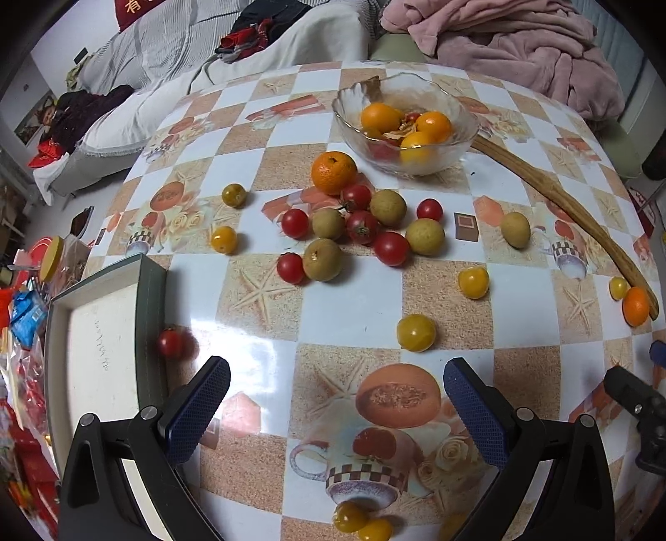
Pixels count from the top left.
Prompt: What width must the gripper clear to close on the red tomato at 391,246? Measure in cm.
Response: 2.3 centimetres

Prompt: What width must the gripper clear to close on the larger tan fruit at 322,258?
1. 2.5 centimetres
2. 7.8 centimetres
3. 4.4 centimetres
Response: 1

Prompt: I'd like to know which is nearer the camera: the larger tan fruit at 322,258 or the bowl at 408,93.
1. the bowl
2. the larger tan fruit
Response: 2

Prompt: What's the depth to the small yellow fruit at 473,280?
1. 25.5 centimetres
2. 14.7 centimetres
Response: 2

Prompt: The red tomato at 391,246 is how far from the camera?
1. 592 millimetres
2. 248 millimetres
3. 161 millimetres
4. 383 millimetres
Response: 3

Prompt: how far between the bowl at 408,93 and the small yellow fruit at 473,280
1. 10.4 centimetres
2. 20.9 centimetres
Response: 2

